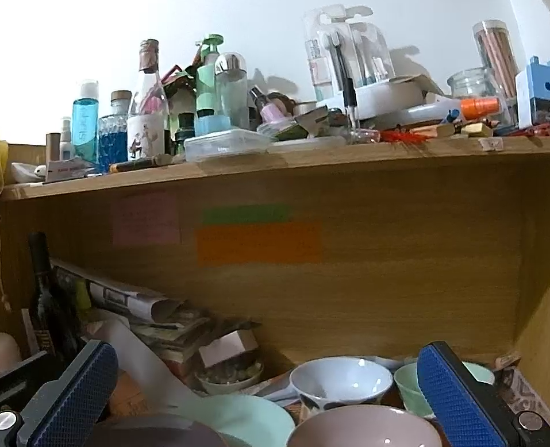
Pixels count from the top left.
Q: Work out how far the spot at pixel [218, 340] is from the camera's viewpoint.
A: approx. 0.505 m
Q: What's the camera depth reading for the spot at pixel [477, 198]?
A: approx. 0.458 m
Q: which is deeper the spot at pixel [247, 335] or the spot at pixel [56, 65]
A: the spot at pixel [56, 65]
Q: Tell me the distance from the camera to the spot at pixel [527, 32].
A: approx. 0.391 m
Q: Quick sanity check: the spot at pixel [525, 211] more than 0.65 m out from the camera? Yes or no?
A: no
Q: Need depth of the spot at pixel [410, 129] from the camera.
A: approx. 0.321 m
